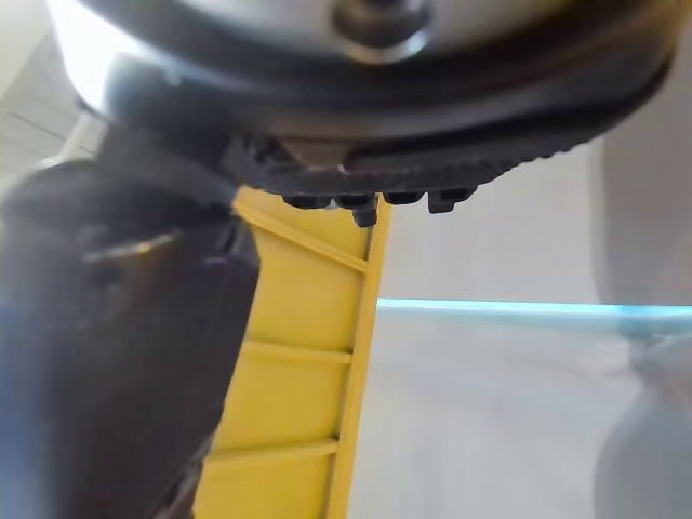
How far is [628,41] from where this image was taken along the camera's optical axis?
0.046 m

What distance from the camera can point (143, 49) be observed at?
0.143 feet

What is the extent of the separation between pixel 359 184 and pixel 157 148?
0.125 ft

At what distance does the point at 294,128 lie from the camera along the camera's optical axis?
2.08 inches

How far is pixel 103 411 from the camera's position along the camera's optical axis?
0.148ft

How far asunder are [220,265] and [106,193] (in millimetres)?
20

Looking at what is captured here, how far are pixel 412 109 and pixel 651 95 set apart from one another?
1.75 inches

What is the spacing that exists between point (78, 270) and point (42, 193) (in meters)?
0.012

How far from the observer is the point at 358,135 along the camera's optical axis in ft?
0.182

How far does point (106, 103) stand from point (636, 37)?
0.079 meters

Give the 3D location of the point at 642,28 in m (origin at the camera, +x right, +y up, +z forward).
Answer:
(0.042, 0.035, 0.046)

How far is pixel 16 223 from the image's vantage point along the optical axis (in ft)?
0.139

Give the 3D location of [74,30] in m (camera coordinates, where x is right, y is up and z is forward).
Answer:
(-0.039, 0.033, 0.044)

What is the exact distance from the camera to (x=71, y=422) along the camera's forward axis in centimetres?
4.4

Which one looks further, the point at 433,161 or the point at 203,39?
the point at 433,161

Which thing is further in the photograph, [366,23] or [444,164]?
[444,164]

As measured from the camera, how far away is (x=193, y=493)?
68 mm

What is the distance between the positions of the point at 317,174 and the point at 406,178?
0.020 meters

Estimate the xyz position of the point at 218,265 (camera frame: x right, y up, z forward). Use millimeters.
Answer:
(-25, 0, 60)

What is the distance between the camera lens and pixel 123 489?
0.052 metres
